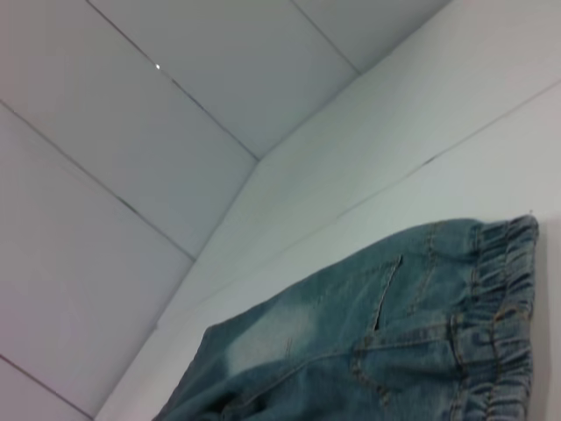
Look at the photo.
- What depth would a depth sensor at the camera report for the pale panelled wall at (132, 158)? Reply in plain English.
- It's about 1.214 m away.
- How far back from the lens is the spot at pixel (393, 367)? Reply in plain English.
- That's 0.339 m.
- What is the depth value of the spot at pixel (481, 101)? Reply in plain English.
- About 0.601 m from the camera.
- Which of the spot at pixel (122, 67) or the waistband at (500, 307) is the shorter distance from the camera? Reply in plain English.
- the waistband at (500, 307)
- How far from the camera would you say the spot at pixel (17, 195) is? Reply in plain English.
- Depth: 1.029 m.
